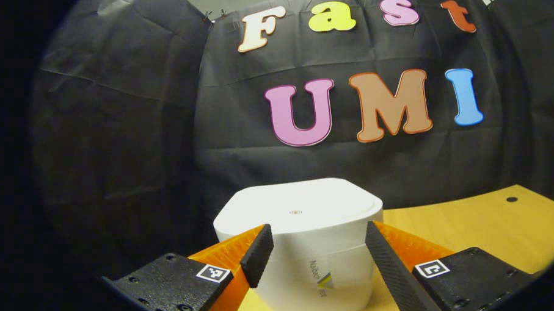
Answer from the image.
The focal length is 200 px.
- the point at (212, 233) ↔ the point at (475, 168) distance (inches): 52
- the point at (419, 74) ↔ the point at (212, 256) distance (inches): 33
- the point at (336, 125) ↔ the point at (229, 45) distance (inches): 30
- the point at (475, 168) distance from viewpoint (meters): 0.48
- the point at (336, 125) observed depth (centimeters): 70
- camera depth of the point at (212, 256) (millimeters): 99
